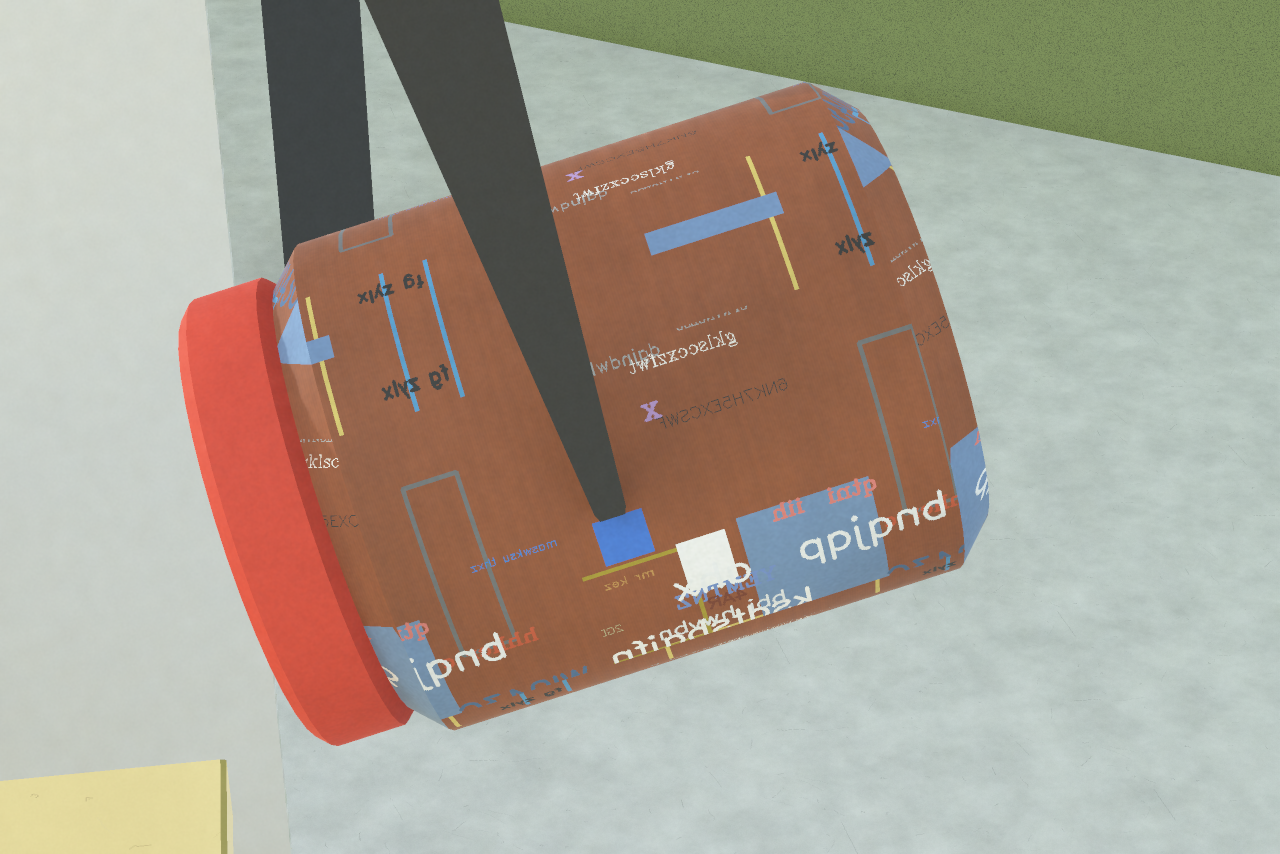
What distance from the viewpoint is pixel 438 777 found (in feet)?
7.454

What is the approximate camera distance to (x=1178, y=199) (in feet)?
11.118

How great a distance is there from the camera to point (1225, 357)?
298.3 cm

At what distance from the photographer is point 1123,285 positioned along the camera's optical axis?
3157mm

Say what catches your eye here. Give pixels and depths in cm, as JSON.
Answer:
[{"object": "jar", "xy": [714, 407], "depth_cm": 34.0}]

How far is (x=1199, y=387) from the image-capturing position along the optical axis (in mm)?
2917

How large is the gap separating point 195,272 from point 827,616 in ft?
5.042

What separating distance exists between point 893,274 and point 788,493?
34 mm

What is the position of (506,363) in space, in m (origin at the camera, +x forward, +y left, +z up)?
(0.342, 0.019, 0.009)

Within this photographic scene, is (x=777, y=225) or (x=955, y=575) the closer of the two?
(x=777, y=225)

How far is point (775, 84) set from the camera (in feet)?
12.375

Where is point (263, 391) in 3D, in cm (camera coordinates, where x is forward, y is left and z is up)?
(34.8, 5.4, 0.5)

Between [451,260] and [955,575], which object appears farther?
[955,575]

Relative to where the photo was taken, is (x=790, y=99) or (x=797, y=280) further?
(x=790, y=99)

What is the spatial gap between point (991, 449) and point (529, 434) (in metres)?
2.488

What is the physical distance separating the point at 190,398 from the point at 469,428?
0.140ft

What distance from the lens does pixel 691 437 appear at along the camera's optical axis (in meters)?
0.341

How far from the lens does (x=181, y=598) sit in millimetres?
1114
